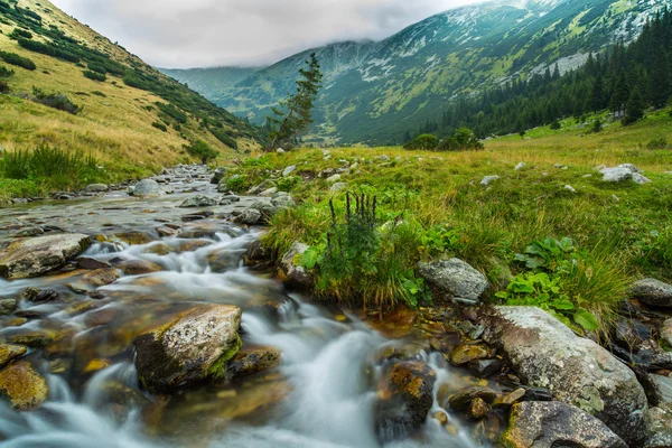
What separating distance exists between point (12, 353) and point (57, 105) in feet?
117

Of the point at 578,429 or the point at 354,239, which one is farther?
the point at 354,239

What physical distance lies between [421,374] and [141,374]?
3.10 meters

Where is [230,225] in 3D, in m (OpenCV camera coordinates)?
(-3.05, 0.05, 9.16)

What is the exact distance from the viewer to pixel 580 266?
4742 millimetres

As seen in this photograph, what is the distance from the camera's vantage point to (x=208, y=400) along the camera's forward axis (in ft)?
11.2

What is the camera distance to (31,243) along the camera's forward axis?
620 cm

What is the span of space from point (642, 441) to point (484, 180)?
8019 mm

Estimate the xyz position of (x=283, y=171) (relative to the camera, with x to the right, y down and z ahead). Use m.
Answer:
(-2.76, -2.76, 16.84)

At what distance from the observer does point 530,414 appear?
117 inches

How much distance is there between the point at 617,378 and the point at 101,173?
2140 centimetres

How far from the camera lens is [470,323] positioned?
4.54 m

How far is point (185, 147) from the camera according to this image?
131 ft

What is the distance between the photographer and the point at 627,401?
3059 mm

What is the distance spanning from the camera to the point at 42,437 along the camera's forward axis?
9.76 ft

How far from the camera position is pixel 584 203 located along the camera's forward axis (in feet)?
25.6

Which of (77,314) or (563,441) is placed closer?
(563,441)

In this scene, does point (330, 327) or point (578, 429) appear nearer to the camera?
point (578, 429)

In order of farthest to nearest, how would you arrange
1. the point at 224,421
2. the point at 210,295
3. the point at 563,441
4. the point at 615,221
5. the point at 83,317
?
1. the point at 615,221
2. the point at 210,295
3. the point at 83,317
4. the point at 224,421
5. the point at 563,441

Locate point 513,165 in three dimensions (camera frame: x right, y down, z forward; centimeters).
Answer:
(695, -230, 1245)

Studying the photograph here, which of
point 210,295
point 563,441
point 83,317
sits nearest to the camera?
point 563,441

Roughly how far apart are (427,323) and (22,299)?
597cm

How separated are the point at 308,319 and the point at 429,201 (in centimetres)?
460
